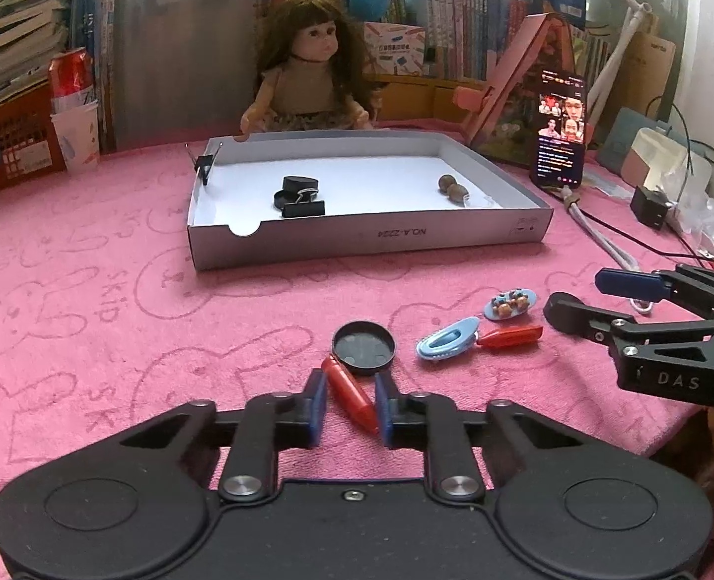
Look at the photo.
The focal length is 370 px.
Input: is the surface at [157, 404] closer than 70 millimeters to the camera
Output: No
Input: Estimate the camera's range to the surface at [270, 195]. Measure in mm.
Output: 335 millimeters
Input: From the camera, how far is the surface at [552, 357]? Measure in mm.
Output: 203 millimeters
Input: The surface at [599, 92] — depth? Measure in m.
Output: 0.589 meters
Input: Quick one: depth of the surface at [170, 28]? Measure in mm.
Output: 404 millimeters
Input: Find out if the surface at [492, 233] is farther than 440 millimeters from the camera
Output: No
